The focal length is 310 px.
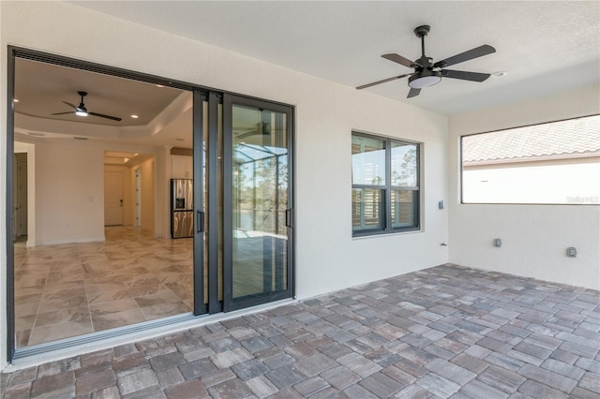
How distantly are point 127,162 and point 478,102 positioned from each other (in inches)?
459

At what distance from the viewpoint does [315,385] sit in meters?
2.06

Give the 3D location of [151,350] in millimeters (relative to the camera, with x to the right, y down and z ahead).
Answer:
(-1204, 1227, 2520)

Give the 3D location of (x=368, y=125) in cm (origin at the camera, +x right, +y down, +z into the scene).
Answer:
(100, -107, 453)

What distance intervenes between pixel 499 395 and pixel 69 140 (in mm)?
9659

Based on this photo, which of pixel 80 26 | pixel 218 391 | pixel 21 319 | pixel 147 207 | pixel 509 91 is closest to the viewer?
pixel 218 391

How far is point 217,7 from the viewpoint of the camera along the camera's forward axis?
252 cm

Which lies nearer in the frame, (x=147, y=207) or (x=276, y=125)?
(x=276, y=125)

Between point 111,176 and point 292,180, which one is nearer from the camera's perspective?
point 292,180

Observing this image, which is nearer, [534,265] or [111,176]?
[534,265]

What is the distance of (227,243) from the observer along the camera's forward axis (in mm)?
3223

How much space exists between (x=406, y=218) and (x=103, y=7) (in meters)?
4.87

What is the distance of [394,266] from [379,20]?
3490 mm

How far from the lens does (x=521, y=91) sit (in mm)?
4492

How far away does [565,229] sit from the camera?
4.52 meters

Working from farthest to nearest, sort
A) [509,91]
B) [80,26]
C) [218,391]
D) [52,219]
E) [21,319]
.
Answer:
1. [52,219]
2. [509,91]
3. [21,319]
4. [80,26]
5. [218,391]

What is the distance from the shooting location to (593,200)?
438 cm

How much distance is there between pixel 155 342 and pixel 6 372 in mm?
950

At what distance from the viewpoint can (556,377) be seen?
2.16 m

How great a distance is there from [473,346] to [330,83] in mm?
3297

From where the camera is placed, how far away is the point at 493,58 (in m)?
3.41

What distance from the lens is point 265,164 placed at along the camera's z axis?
3568 millimetres

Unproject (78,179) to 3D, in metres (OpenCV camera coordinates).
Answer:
(-5.82, -0.53, 8.16)
